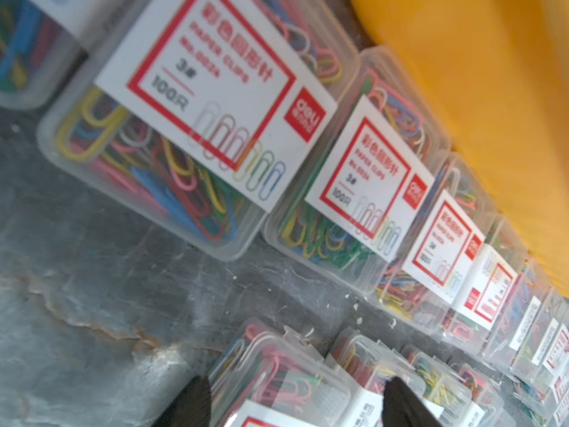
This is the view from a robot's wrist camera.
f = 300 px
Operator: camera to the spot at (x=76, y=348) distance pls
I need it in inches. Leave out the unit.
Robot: 3.7
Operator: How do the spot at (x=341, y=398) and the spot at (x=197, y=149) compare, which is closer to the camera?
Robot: spot at (x=197, y=149)
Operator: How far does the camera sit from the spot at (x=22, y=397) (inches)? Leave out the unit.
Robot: 3.5
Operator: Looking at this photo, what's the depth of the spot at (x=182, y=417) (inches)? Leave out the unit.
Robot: 2.9
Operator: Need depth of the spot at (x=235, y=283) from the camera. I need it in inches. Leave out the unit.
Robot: 4.4
